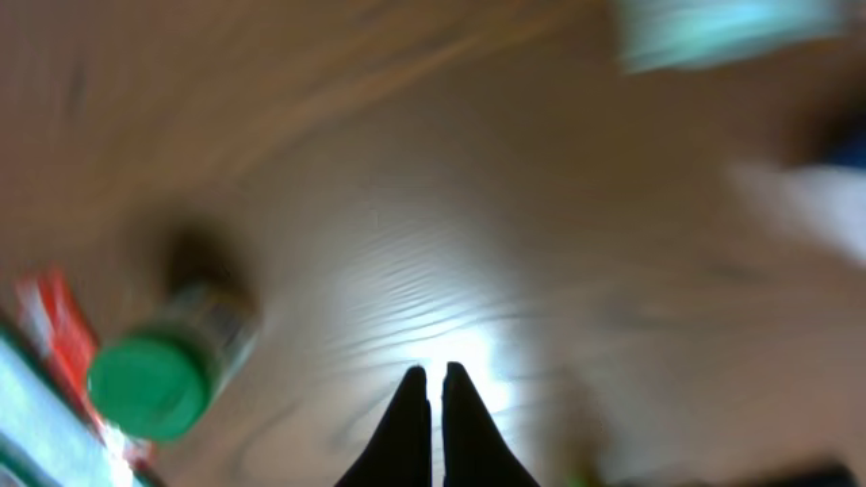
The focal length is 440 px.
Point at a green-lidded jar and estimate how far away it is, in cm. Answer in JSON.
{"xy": [160, 374], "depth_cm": 21.9}
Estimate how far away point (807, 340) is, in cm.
30.4
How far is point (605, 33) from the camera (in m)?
0.250
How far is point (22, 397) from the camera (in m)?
0.339
